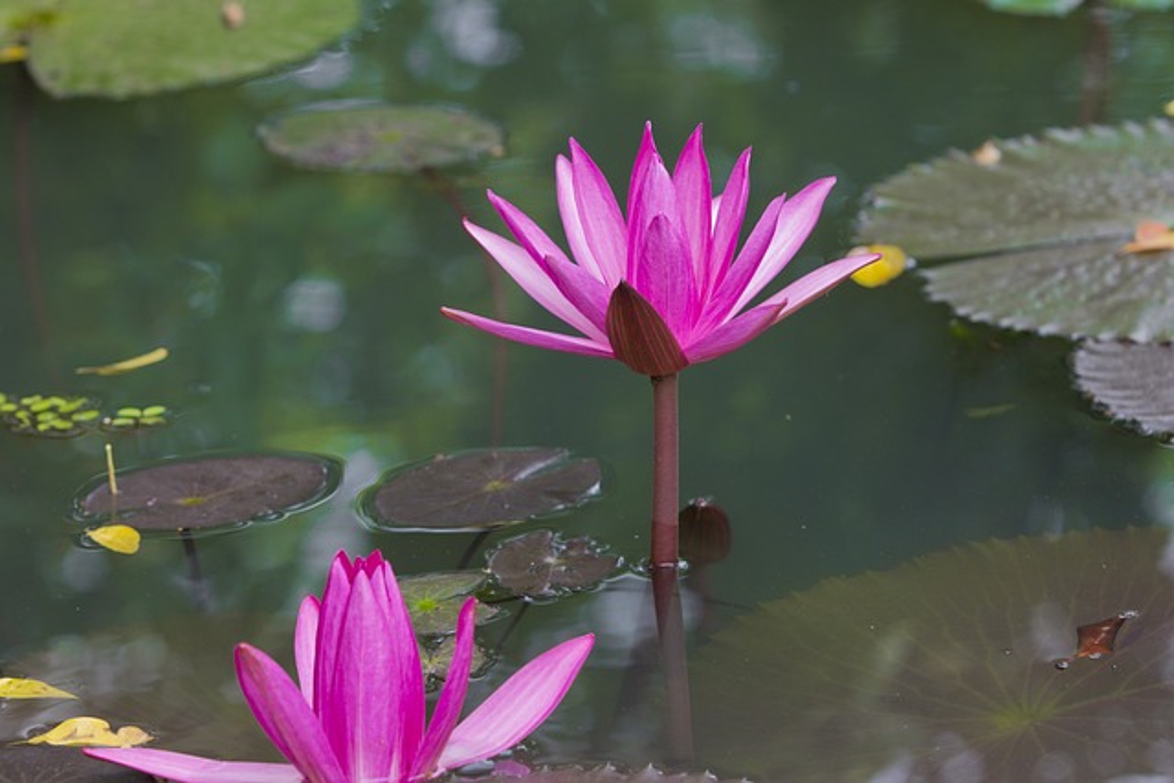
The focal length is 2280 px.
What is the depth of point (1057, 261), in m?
0.976
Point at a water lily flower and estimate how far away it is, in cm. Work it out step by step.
Pixel: (657, 281)
Edges: (459, 321), (819, 215)
Size in pixels = √((819 − 459)² + (321 − 215)²) = 375 px
Physical size ≈ 11.7 cm
Distance = focal length × physical size ÷ size in pixels = 2280 × 11.7 ÷ 375 = 71.1 cm
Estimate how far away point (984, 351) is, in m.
0.910
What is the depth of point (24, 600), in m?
0.768
